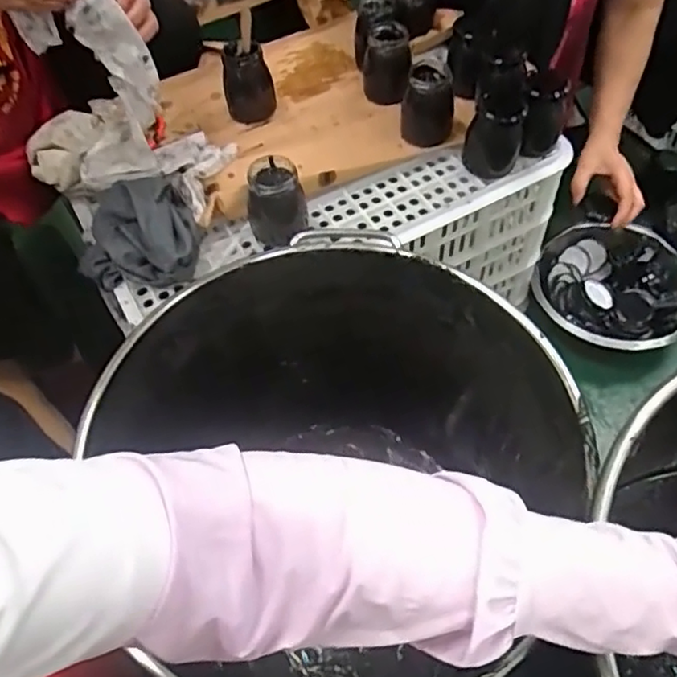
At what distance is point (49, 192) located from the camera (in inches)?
32.83

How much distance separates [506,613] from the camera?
28.6 cm

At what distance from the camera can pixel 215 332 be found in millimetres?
645

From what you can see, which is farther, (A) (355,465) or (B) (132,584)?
(A) (355,465)

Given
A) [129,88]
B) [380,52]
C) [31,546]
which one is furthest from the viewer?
[380,52]

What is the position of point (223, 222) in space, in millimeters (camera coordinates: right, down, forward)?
(-139, -140, 758)

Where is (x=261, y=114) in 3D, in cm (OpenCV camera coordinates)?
(-10.4, -30.5, 85.5)

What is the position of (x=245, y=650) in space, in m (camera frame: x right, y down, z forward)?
(-0.044, 0.147, 0.296)

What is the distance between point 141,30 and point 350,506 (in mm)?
603

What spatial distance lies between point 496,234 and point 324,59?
368mm

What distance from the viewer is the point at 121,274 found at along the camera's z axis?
0.703 m

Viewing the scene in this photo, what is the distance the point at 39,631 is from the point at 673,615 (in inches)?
10.01

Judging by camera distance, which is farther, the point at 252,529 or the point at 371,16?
the point at 371,16

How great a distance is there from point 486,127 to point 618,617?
607 mm

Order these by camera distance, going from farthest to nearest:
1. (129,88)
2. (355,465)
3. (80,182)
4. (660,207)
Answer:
(660,207), (80,182), (129,88), (355,465)

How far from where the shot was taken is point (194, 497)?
271 mm

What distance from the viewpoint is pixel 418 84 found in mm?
764

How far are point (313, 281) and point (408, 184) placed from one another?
22.7 cm

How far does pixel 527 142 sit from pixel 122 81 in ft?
1.576

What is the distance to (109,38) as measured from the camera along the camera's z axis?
0.635m

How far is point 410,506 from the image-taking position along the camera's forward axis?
0.304 m

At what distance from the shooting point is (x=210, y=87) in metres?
0.880

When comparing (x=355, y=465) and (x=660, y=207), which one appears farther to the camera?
(x=660, y=207)
